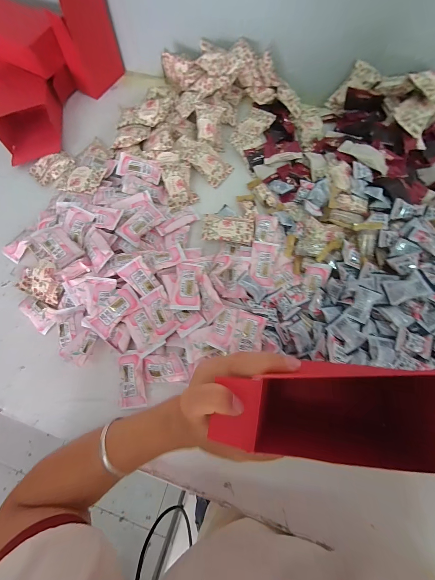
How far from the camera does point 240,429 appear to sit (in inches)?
5.91

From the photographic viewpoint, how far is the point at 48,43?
417 millimetres

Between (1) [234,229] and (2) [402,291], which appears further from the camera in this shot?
(1) [234,229]

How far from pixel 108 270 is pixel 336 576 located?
404mm

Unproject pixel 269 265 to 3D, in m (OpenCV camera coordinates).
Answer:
(0.077, -0.037, 0.344)

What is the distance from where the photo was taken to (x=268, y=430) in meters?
0.191

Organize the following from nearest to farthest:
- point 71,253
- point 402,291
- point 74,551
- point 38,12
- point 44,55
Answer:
point 74,551, point 402,291, point 71,253, point 38,12, point 44,55

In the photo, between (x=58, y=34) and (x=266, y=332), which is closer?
(x=266, y=332)

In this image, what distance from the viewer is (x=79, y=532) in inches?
7.88

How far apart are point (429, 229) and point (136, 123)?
0.519m

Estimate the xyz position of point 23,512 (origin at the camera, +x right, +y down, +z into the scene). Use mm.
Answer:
(-184, 211, 221)

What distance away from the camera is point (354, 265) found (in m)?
0.337

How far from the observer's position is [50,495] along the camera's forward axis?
226 mm

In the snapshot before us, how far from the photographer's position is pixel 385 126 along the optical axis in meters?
0.387

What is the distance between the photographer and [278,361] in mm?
165

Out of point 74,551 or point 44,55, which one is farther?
point 44,55

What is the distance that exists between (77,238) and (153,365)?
0.228 m

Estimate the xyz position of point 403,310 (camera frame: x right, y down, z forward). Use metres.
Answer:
(0.229, 0.025, 0.286)

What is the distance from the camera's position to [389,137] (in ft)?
1.306

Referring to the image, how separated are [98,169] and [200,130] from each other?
0.192 metres

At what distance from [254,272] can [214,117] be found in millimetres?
292

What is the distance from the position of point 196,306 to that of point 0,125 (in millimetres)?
493

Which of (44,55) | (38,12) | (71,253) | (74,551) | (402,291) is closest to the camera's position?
(74,551)
